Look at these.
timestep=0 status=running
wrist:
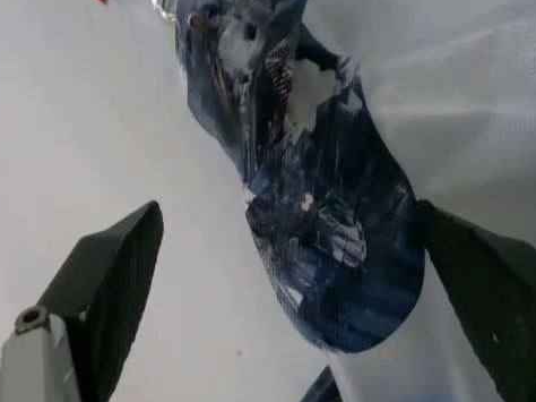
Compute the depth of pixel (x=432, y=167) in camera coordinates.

13.8 cm

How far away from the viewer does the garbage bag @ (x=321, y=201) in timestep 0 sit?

12.2 cm

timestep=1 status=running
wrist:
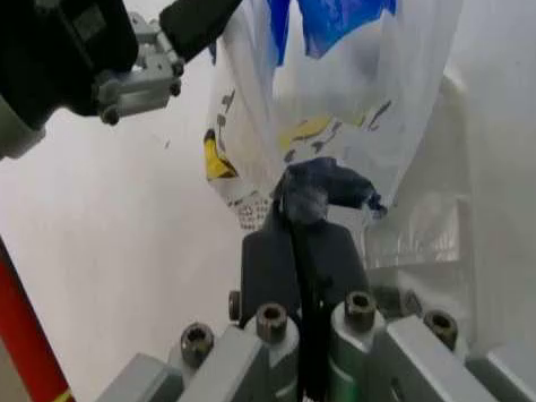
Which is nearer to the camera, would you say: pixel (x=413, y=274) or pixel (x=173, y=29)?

pixel (x=173, y=29)

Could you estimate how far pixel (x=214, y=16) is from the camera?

20.7 cm

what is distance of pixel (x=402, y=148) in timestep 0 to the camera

13.8 cm

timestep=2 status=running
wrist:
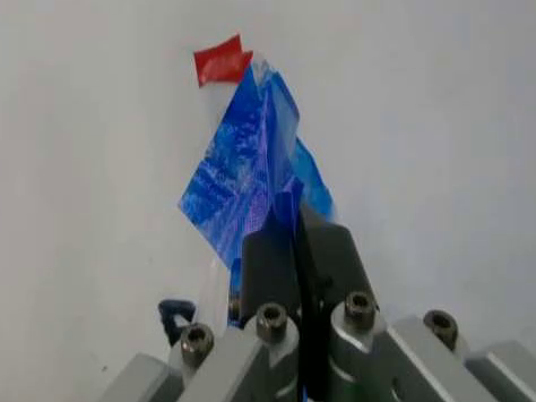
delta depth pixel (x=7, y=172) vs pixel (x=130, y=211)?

6.5 cm

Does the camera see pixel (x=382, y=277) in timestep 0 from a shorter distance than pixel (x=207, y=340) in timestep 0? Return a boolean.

true

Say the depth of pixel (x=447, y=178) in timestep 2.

29.2 cm

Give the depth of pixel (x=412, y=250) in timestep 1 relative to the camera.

38.5 cm

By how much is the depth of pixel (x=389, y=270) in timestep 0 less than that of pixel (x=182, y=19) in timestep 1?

8.2 cm

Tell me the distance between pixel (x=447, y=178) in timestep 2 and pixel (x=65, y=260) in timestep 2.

44.5 cm

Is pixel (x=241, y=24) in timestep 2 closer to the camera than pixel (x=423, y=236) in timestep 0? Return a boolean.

false

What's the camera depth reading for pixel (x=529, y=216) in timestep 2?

27.6 cm

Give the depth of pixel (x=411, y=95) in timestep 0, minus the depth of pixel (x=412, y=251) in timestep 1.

-25.1 cm

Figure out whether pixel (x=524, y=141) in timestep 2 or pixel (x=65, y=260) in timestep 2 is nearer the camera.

pixel (x=524, y=141) in timestep 2

